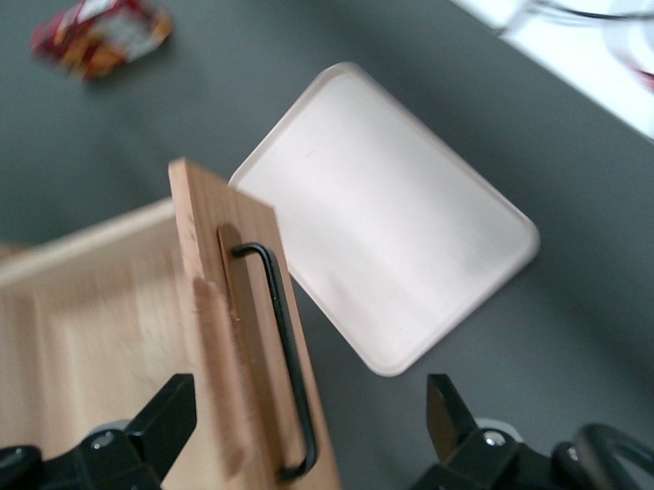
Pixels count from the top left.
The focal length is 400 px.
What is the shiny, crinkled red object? a snack-style packet
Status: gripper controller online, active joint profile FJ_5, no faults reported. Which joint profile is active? FJ_5
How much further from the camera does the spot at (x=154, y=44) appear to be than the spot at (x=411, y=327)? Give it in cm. The gap is 20.4 cm.
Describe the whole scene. An open wooden drawer juts in from the left over a dark grey surface, with a pale rounded tray lying beside it. A shiny red packet sits near the top left, and part of a white area with cables shows at the top right. Black gripper parts are visible along the bottom edge.
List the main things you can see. wooden drawer, pale tray, shiny packet, black gripper parts
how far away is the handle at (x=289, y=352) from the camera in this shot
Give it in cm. Approximately 22.4 cm.
